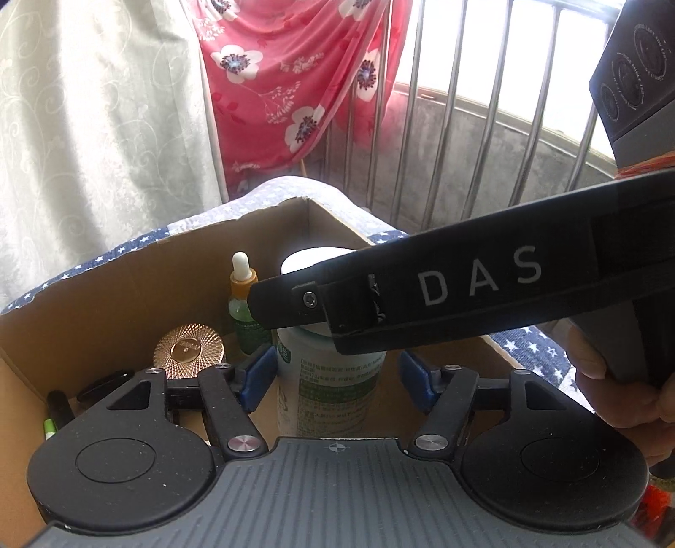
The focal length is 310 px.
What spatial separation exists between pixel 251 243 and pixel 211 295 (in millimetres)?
52

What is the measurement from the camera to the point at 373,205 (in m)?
1.314

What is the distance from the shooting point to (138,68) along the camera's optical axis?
607 mm

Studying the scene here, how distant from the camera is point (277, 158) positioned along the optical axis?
1.226 meters

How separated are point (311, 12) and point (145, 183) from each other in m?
0.887

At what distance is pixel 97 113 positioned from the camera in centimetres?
56.1

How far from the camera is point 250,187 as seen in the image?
52.12 inches

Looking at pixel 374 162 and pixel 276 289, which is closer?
pixel 276 289

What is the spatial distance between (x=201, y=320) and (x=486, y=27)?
3.216ft

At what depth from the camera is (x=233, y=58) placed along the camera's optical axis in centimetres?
100.7

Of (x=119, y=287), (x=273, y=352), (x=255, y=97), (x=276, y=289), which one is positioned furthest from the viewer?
(x=255, y=97)

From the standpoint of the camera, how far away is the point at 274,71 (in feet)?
3.312

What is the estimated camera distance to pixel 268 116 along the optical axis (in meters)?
1.114

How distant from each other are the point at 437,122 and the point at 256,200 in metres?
0.754

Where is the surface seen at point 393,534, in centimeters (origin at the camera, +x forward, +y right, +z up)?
(3.7, 0.9, -4.1)

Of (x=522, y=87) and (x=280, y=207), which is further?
(x=522, y=87)

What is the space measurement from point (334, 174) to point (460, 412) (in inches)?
55.52

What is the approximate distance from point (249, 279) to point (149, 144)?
2.794 feet

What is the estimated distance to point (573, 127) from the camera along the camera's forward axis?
1.943 feet

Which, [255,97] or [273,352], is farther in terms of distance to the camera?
[255,97]

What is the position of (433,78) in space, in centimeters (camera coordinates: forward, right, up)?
(83.8, 30.4, 64.1)

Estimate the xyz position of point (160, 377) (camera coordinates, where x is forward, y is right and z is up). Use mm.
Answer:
(85, -56, -31)

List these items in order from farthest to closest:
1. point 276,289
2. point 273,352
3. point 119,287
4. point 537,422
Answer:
point 119,287 > point 273,352 > point 276,289 > point 537,422
